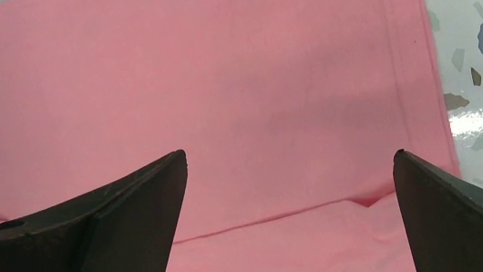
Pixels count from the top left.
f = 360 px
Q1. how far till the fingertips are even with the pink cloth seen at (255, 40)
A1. Around 11.8 cm to go.

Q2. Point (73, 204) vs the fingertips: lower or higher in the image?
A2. In the image, point (73, 204) appears lower than the fingertips.

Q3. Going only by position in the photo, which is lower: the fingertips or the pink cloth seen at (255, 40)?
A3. The fingertips are lower in the photo.

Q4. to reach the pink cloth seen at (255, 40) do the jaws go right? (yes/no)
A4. no

